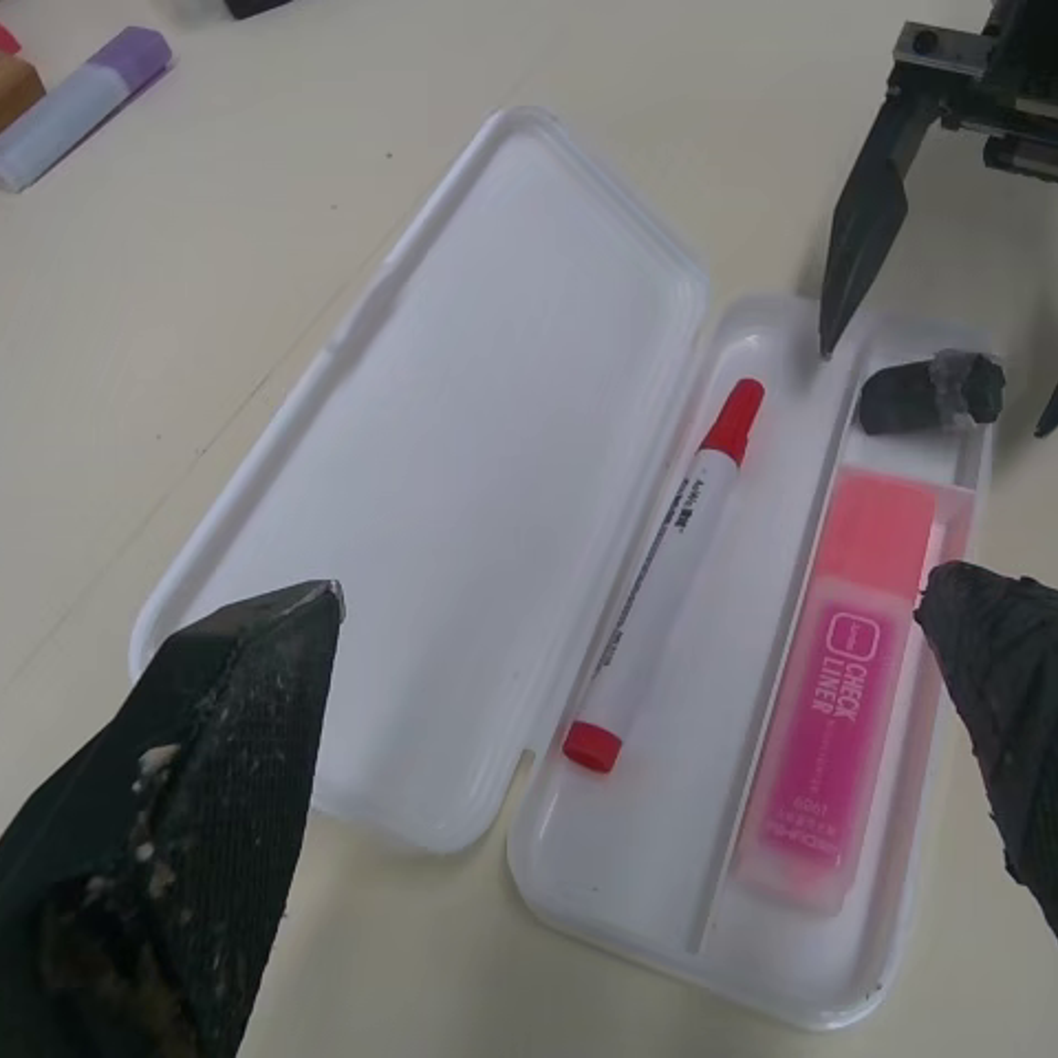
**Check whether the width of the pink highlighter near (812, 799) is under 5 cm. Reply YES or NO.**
YES

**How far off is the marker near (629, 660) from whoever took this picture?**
21.8 cm

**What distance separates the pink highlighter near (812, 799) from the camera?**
19.2 cm

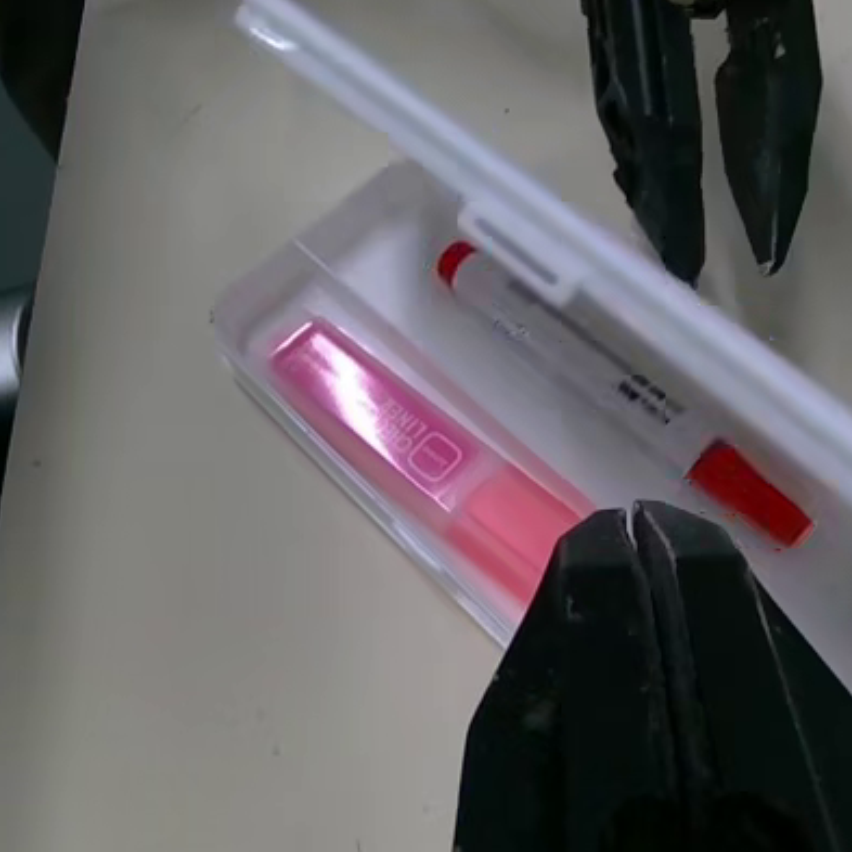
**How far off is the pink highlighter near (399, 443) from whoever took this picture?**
22.4 cm

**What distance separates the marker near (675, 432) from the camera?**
22.1 cm

